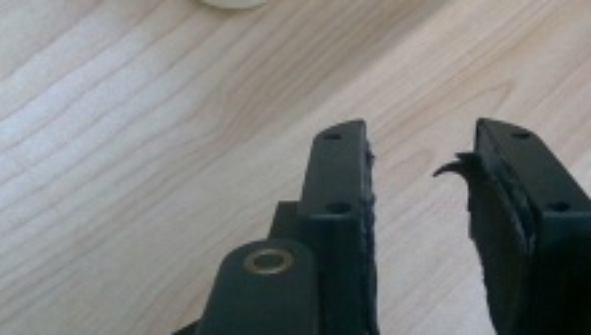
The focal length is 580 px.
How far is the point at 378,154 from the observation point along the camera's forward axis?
21.9cm

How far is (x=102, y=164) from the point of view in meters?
0.21

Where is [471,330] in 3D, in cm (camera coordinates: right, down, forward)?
(6.5, 6.0, 20.5)

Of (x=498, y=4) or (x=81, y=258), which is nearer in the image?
(x=81, y=258)

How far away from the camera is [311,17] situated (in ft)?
0.76

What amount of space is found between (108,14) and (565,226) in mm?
189

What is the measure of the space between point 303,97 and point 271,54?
2.0 centimetres

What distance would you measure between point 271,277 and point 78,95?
0.522 feet

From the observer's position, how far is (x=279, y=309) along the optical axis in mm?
68

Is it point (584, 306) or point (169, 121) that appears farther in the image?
point (169, 121)

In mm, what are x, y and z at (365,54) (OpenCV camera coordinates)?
(28, -44, 229)

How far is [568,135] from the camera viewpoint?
0.758 ft

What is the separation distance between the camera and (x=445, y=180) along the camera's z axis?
219mm

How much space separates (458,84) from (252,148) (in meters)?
0.09

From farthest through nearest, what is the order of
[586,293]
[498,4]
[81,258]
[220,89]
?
1. [498,4]
2. [220,89]
3. [81,258]
4. [586,293]

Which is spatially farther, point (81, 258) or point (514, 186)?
point (81, 258)

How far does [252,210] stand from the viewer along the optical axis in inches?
8.19

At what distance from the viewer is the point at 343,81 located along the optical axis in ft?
0.74

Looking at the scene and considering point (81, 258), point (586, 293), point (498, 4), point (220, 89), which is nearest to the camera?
point (586, 293)

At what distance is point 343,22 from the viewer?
0.23 metres

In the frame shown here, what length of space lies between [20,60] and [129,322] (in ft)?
0.32

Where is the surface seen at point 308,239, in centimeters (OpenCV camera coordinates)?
(0.2, 1.0, 8.5)

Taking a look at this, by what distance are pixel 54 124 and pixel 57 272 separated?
49 millimetres
